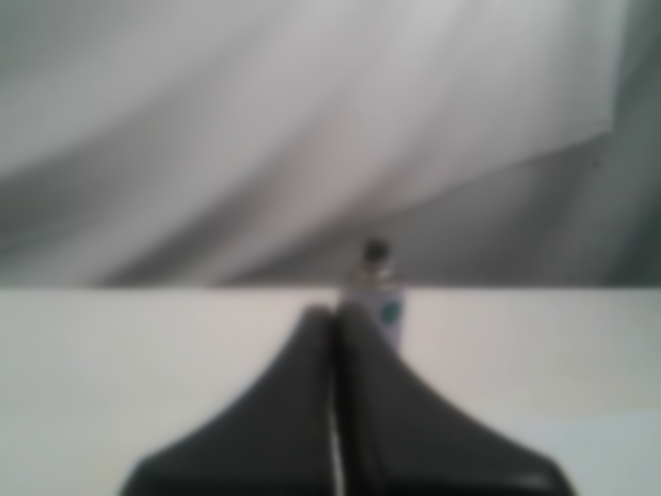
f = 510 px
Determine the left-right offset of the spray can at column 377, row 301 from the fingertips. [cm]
right: 3.8
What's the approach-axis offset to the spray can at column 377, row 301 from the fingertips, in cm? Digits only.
26.8
